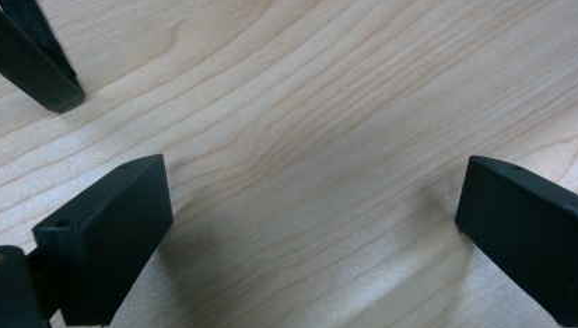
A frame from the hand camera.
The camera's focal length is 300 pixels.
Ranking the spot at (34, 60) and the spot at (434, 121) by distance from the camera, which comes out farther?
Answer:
The more distant is the spot at (434, 121).
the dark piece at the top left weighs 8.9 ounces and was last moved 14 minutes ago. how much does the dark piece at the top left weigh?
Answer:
8.9 ounces
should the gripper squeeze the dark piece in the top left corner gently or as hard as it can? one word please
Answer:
gently
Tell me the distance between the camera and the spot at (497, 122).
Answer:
I'd say 13.4 centimetres.
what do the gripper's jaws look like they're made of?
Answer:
they look like they're made of hard plastic.
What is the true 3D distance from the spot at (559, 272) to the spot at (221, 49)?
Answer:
Just about 14.9 centimetres.
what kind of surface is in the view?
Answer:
it's a pale surface with a wood grain pattern, like a tabletop.
